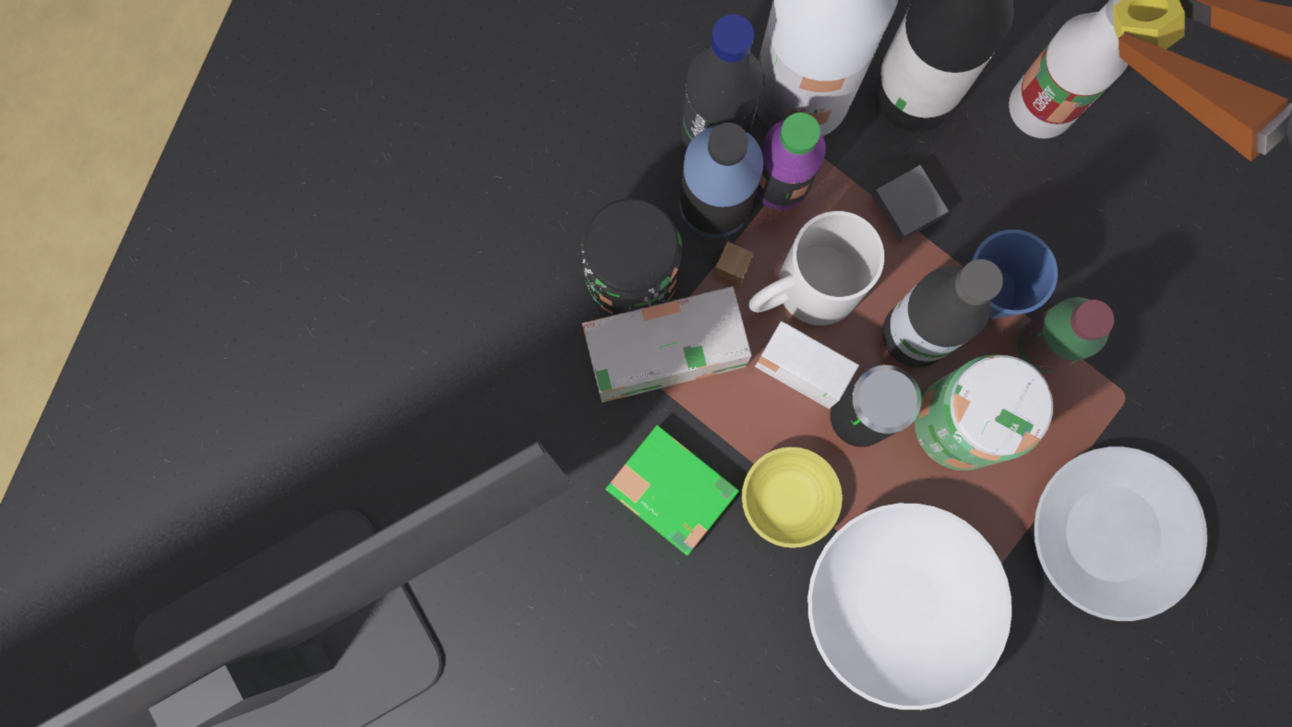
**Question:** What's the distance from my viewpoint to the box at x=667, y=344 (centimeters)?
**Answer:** approximately 114.2 centimeters

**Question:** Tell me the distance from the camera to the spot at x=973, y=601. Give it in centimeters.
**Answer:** approximately 116.3 centimeters

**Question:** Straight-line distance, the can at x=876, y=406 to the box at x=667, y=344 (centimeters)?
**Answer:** approximately 18.1 centimeters

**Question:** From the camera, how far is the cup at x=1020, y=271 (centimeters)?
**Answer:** approximately 119.7 centimeters

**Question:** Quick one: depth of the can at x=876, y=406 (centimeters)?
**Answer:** approximately 106.9 centimeters

